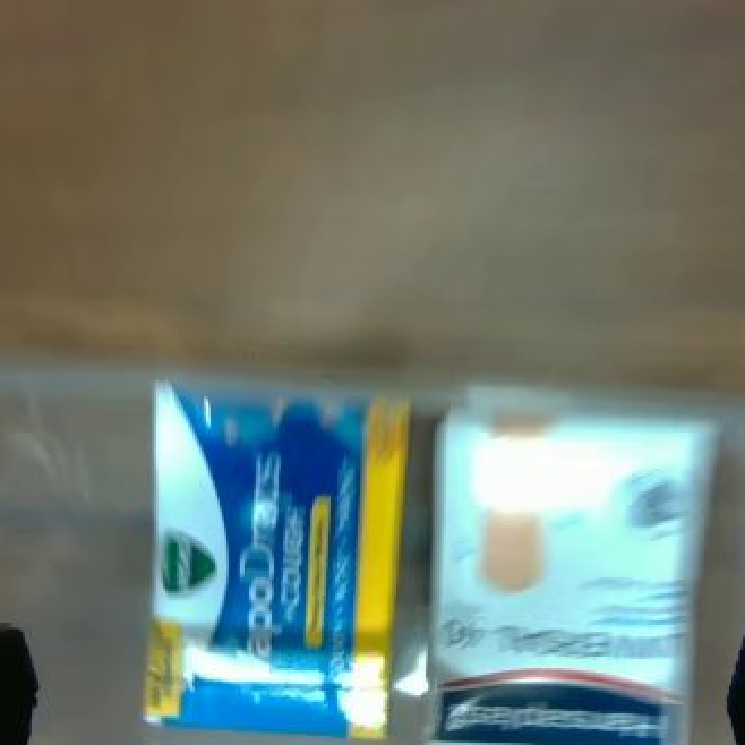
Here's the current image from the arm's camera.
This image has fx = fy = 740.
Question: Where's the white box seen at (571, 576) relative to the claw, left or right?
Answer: Right.

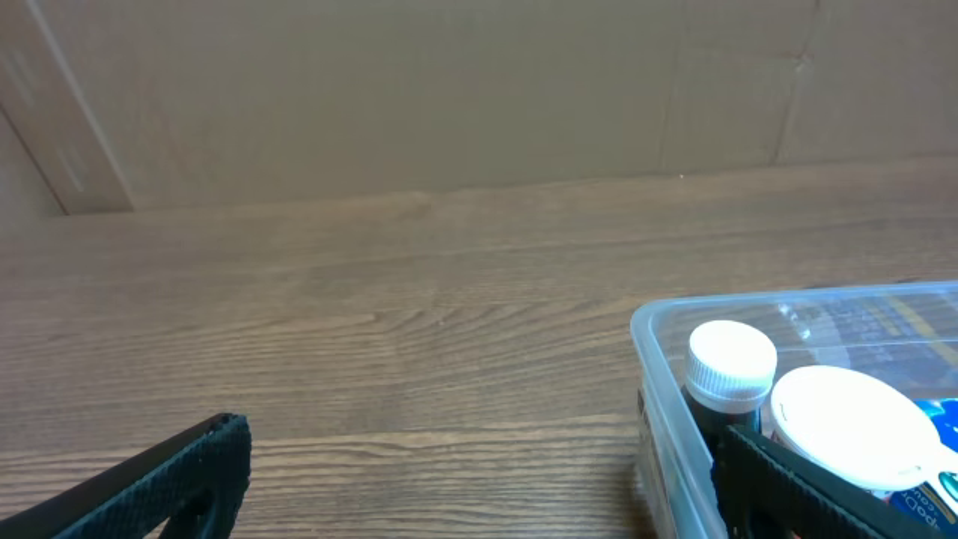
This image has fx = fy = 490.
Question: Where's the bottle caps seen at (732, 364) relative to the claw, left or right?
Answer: Right.

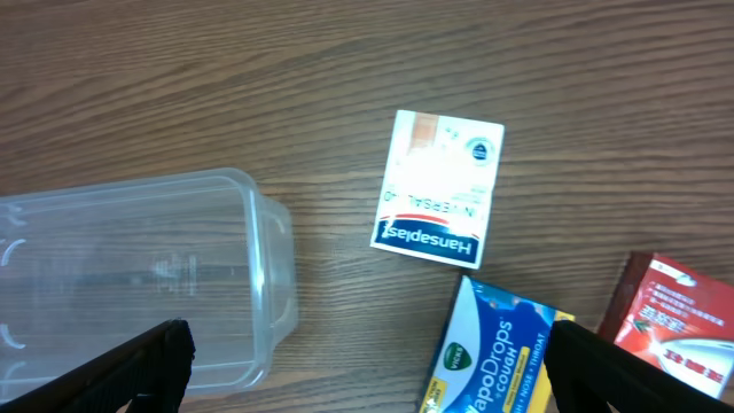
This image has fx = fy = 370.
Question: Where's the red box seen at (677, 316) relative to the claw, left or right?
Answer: Right.

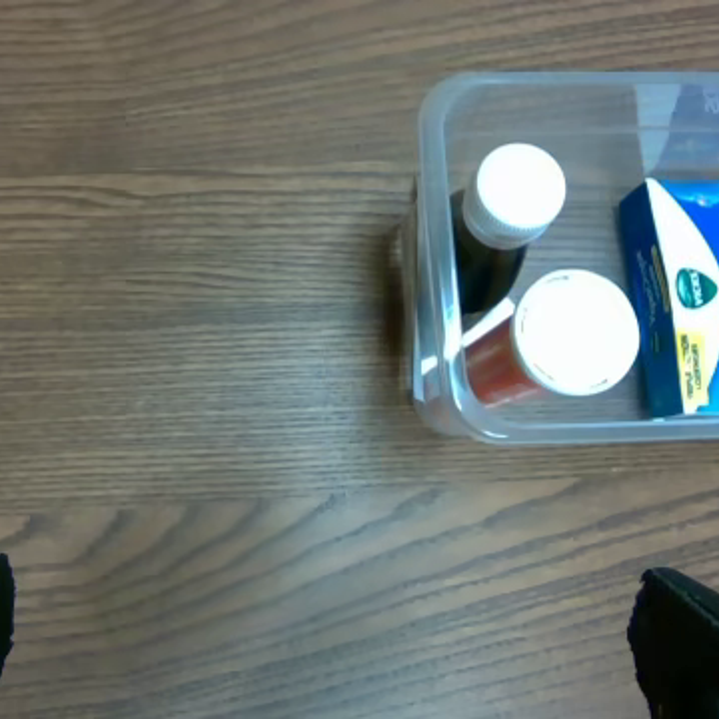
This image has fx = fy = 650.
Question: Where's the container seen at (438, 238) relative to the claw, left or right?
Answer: Right.

